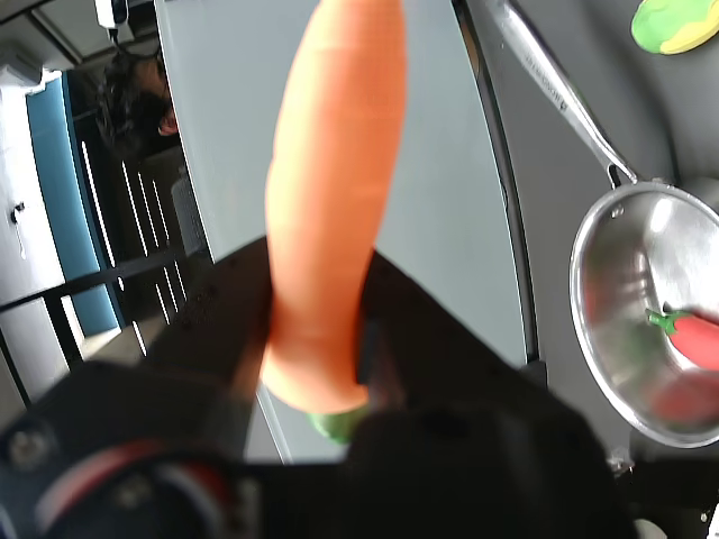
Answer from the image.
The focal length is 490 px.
Checking: how far is the pan @ (x=608, y=337) from my camera right now? Use cm.
Answer:
39 centimetres.
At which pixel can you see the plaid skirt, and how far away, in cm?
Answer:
I'd need a view that shows the plaid skirt, and this one doesn't.
